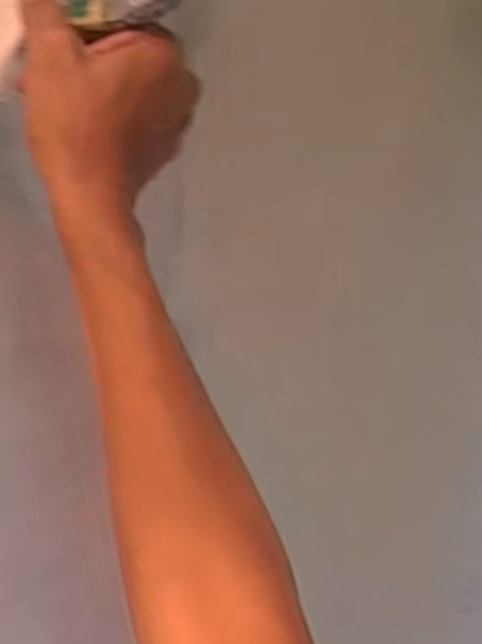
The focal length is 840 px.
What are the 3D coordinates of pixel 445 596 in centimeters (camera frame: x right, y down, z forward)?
(40.5, 54.5, 162.8)

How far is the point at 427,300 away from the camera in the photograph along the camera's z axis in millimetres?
1226

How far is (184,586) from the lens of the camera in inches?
13.65

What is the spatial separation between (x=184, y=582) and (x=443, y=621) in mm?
1478

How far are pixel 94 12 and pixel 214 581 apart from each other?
26.4 cm

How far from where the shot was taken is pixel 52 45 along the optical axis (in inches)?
15.35

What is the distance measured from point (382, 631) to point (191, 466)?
5.105ft

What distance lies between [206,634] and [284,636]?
3.2 centimetres

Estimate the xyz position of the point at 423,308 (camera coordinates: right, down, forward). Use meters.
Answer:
(0.271, -0.019, 1.254)

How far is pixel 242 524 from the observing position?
35.3 cm

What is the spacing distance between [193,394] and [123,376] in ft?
0.104

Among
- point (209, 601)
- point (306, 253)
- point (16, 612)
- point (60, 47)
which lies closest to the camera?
point (209, 601)

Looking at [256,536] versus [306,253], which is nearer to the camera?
[256,536]

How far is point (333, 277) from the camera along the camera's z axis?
1.120 meters

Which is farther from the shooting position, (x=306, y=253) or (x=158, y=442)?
(x=306, y=253)

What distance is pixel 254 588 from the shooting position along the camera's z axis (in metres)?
0.344

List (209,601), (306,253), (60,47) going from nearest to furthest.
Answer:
1. (209,601)
2. (60,47)
3. (306,253)

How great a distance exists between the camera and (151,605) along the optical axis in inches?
13.78

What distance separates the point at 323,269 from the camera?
1.100m

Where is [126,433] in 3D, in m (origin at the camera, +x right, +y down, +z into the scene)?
(-0.051, 0.049, 0.371)

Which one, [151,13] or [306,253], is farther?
[306,253]

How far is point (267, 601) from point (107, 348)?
13.0 cm

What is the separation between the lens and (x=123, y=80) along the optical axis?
0.393m
